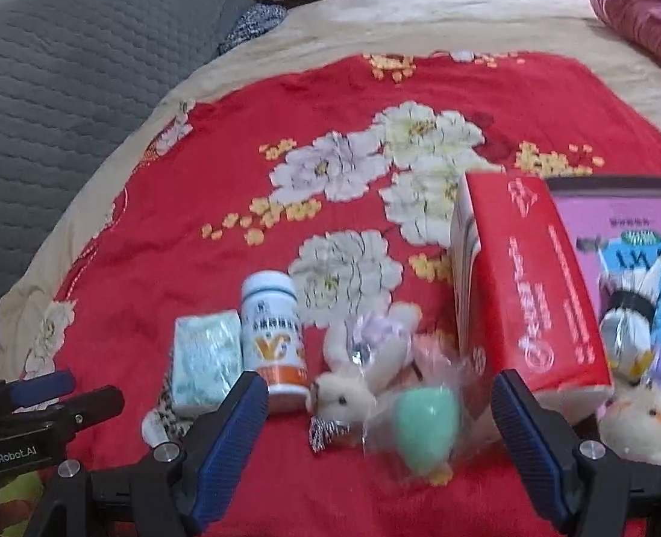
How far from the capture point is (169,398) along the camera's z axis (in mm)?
252

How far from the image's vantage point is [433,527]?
17.9cm

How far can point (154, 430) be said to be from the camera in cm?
25.0

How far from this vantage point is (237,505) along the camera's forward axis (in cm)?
21.6

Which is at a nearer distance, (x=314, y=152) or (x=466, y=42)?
(x=314, y=152)

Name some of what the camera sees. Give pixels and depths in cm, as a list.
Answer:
- plush rabbit (351, 387): 22.2 cm

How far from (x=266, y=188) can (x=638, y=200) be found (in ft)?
1.461

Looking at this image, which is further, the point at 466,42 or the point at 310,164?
the point at 466,42

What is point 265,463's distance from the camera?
0.767 feet

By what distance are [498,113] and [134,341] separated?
54.2cm

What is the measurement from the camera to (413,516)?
0.185 meters

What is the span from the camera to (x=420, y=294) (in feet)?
0.976

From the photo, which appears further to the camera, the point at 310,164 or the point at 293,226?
the point at 310,164

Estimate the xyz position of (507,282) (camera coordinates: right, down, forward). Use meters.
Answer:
(0.099, 0.008, 0.191)

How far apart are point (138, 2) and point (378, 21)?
2.563 ft

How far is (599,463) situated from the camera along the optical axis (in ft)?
0.193

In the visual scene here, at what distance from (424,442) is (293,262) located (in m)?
0.221

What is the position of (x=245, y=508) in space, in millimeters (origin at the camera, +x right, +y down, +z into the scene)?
(-65, 164, 213)
